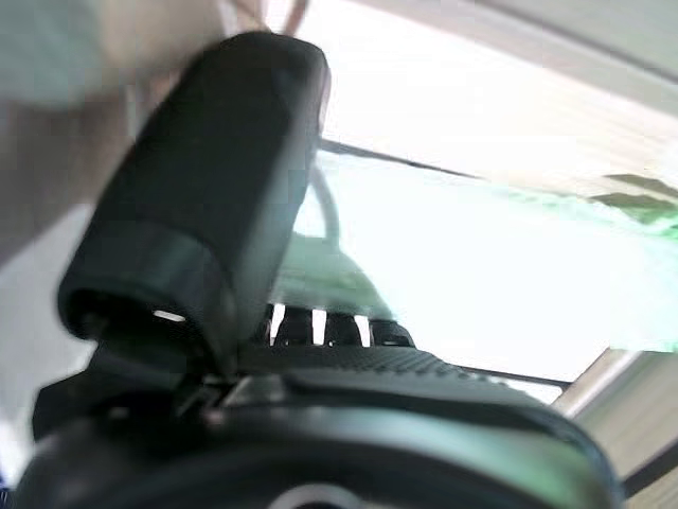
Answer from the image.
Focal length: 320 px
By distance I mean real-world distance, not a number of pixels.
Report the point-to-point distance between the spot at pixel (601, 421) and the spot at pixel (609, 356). 0.055m
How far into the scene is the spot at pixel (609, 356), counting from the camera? 0.251m
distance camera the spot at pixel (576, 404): 0.269m
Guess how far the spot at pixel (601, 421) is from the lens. 0.257m
